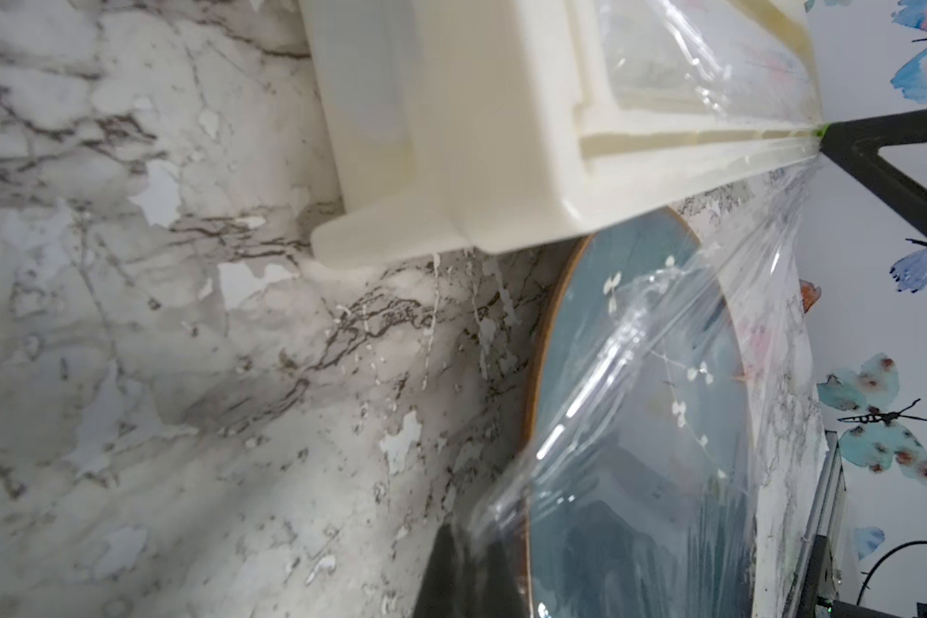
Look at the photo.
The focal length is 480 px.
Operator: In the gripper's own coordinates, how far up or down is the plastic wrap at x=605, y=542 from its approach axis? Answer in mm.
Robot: 82 mm down
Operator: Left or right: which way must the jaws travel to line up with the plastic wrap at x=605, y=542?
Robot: right
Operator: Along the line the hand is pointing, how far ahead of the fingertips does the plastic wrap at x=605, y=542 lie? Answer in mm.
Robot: 58 mm
